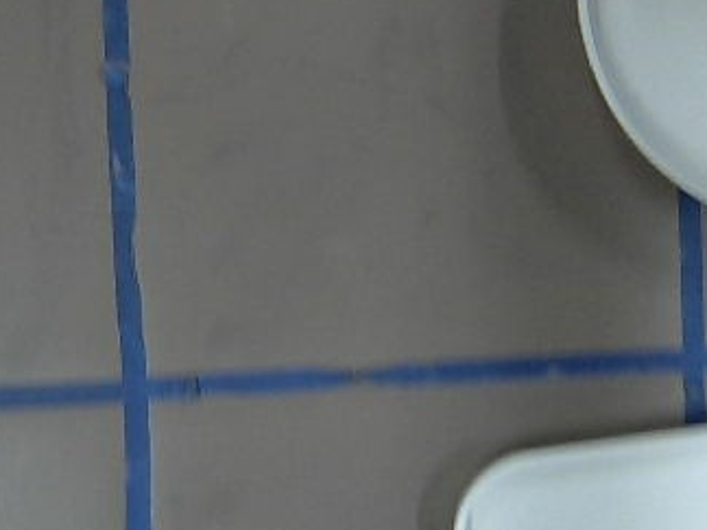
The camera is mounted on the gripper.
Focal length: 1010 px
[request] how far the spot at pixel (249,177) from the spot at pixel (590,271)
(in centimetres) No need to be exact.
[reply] 15
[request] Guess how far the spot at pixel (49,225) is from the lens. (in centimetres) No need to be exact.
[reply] 40
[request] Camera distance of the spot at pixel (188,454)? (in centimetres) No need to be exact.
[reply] 41
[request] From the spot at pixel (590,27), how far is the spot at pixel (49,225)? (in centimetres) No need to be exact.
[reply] 23
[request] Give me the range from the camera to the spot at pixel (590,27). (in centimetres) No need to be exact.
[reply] 41
